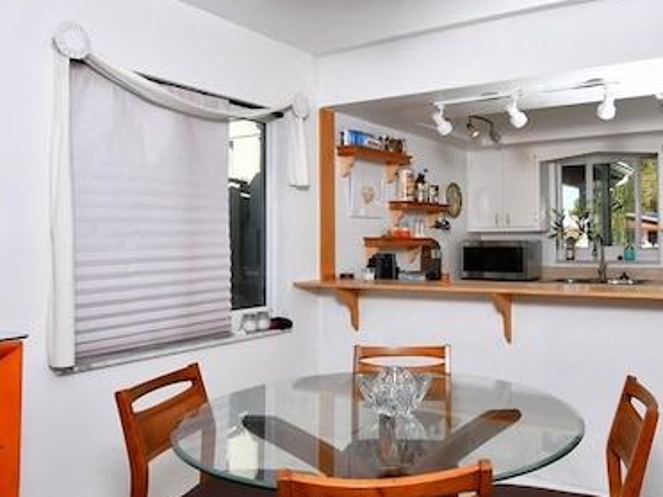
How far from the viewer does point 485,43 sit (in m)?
3.04

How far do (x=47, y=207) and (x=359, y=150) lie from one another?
6.14 ft

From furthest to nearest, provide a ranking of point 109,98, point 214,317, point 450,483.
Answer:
1. point 214,317
2. point 109,98
3. point 450,483

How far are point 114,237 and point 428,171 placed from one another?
280 cm

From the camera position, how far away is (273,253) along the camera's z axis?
364cm

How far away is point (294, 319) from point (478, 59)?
5.99 ft

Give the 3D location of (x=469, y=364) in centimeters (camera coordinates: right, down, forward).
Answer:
(77, 64, 324)

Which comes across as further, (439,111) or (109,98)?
(439,111)

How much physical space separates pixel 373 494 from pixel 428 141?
4.05 m

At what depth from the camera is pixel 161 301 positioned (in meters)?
2.98

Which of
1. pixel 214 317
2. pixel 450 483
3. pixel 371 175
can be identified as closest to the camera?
pixel 450 483

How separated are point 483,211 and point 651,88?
247cm

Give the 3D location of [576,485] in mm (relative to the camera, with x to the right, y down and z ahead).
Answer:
(1227, 1184, 2888)

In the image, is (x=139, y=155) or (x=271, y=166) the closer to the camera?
(x=139, y=155)

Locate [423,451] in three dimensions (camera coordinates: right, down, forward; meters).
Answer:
(0.26, 0.56, 1.66)

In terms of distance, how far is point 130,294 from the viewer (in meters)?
2.86

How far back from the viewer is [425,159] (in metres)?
4.85

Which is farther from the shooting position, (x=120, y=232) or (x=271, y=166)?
(x=271, y=166)

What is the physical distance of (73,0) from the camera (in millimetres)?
2594

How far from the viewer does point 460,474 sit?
3.77 ft

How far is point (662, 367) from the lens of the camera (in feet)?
8.56

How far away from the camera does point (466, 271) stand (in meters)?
5.15

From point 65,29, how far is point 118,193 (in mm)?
692
